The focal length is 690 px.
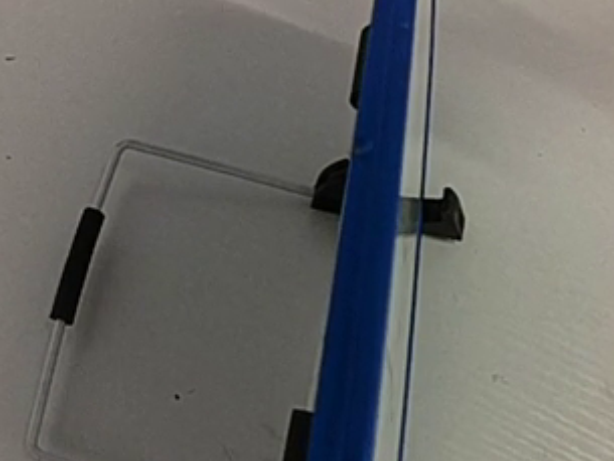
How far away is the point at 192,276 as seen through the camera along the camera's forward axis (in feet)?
1.043

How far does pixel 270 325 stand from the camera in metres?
0.310

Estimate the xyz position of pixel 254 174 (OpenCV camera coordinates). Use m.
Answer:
(-0.027, -0.029, 0.350)

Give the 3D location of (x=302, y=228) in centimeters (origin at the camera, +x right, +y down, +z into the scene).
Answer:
(-0.2, -0.1, 33.8)

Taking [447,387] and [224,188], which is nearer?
[447,387]

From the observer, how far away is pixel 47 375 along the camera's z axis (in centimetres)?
28.5

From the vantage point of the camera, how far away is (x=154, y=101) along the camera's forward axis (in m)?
0.369

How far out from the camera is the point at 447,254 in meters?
0.334

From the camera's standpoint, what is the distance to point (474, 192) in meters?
0.356

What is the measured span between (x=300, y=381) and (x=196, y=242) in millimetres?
85

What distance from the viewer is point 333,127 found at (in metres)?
0.371

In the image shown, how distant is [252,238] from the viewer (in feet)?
1.091

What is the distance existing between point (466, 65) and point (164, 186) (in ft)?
0.649

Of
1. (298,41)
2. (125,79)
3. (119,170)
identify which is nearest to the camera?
(119,170)

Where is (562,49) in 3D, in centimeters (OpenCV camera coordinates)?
(17.0, -12.4, 42.8)

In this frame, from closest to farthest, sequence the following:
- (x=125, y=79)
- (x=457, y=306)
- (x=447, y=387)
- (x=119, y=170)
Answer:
(x=447, y=387) < (x=457, y=306) < (x=119, y=170) < (x=125, y=79)

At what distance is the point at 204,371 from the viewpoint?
0.295m

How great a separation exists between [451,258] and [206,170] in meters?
0.132

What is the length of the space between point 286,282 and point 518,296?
11.4cm

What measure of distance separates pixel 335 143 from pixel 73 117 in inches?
5.66

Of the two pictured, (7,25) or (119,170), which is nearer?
(119,170)

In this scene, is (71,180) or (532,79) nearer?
(71,180)

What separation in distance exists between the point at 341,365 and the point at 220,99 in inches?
12.83
